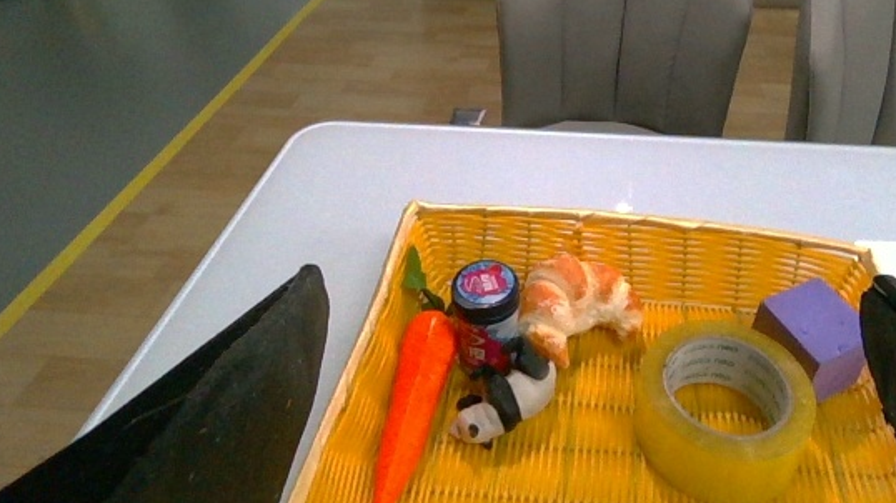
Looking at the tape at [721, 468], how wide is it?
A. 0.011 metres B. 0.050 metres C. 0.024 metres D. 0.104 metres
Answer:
D
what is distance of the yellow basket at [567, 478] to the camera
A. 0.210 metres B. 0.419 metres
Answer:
B
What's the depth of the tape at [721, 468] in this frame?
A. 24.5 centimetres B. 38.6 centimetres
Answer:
B
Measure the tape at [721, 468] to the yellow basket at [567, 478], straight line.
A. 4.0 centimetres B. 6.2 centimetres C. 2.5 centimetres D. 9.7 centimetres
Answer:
D
